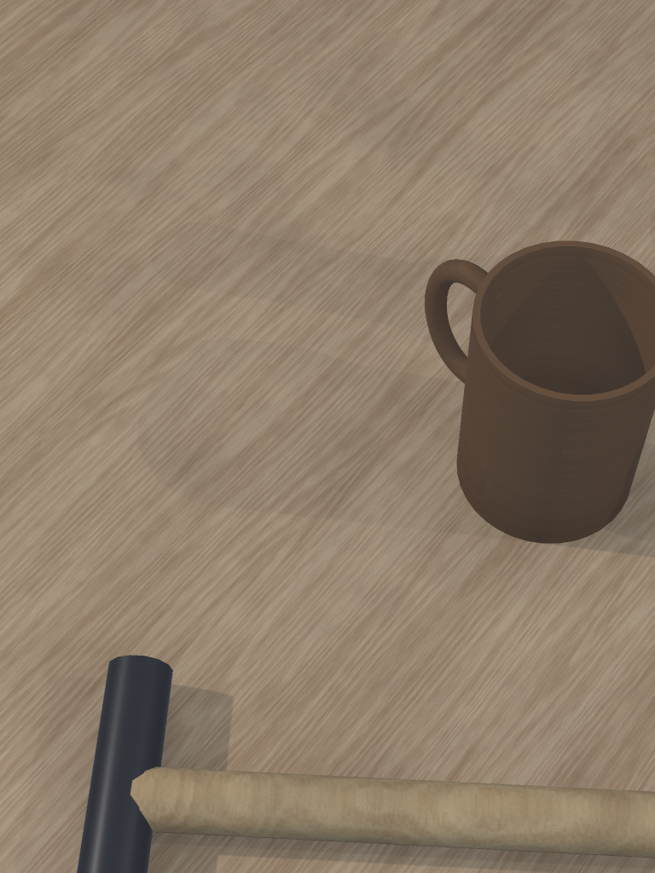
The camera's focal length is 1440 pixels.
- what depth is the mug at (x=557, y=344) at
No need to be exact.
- ~0.64 metres
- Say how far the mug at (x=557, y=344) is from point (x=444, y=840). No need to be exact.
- ~0.22 metres
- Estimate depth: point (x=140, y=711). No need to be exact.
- ~0.57 metres
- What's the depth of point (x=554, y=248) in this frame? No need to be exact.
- ~0.59 metres
